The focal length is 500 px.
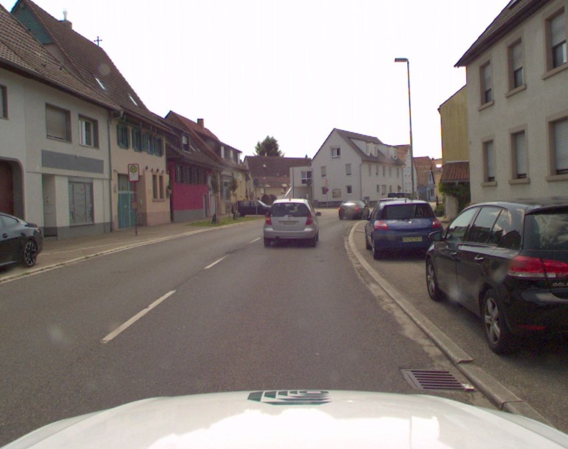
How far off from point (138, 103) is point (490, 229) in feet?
98.2

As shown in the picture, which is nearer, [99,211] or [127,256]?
[127,256]

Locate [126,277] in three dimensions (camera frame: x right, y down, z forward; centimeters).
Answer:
(-321, 107, 1013)

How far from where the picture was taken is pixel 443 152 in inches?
1204

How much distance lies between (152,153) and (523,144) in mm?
21611

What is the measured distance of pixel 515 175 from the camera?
16682 millimetres

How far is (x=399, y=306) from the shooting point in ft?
23.7

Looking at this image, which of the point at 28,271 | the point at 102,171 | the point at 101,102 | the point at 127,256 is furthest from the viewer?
the point at 102,171

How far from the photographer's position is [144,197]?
28.9m

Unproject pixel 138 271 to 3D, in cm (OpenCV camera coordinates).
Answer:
(-325, 102, 1101)

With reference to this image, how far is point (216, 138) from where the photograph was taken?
58.9m

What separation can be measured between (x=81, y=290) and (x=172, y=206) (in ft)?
82.9

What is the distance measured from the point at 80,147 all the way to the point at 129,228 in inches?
257

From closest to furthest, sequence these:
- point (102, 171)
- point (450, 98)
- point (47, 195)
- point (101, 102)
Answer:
1. point (47, 195)
2. point (101, 102)
3. point (102, 171)
4. point (450, 98)

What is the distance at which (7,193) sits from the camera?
55.6ft

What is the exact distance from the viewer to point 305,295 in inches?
316

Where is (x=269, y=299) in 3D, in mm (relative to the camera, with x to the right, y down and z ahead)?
(-235, 1141, 7740)

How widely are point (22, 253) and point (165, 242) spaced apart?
720 cm

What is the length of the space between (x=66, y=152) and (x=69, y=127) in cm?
112

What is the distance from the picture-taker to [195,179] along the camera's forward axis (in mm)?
38793

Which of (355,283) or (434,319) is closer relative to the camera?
(434,319)

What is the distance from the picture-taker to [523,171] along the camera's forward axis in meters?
16.3

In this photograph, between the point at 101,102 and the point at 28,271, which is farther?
the point at 101,102
